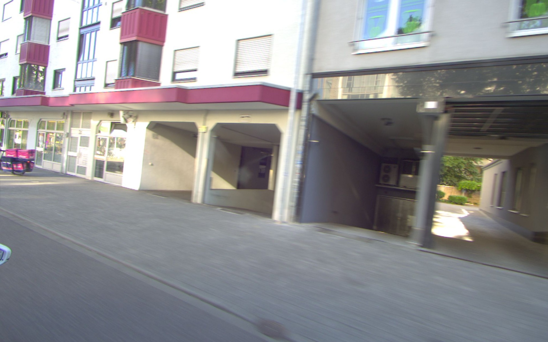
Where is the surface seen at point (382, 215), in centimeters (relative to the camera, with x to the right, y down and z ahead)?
(708, 238, 1869)

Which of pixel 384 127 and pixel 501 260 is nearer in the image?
pixel 501 260

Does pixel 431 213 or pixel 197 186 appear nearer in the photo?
pixel 431 213

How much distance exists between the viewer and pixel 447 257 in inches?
252

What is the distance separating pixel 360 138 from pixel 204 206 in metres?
7.54

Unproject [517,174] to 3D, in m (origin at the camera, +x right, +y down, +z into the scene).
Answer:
(11.94, -0.18, 13.89)

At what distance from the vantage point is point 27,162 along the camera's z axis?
12.5 metres

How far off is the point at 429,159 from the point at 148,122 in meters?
10.8

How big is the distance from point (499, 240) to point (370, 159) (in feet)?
23.6

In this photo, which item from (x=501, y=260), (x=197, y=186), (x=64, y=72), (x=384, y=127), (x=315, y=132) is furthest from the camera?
(x=64, y=72)

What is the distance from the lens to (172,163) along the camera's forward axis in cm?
1358

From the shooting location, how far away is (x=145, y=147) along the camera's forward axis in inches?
481

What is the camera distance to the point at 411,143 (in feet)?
49.6

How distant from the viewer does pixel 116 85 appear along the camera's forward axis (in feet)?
39.1

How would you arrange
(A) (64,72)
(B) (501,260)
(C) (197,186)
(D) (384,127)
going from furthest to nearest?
(A) (64,72), (D) (384,127), (C) (197,186), (B) (501,260)

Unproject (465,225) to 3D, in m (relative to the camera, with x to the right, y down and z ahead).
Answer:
(8.91, 2.13, 13.17)

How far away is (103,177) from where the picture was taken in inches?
540

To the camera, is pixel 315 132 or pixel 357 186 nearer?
pixel 315 132

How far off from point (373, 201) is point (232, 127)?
36.4 ft

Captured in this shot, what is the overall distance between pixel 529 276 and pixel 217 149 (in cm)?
1399

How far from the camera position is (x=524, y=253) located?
8.01 meters

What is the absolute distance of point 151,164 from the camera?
41.4 feet

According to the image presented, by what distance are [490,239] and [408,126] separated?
4808 millimetres
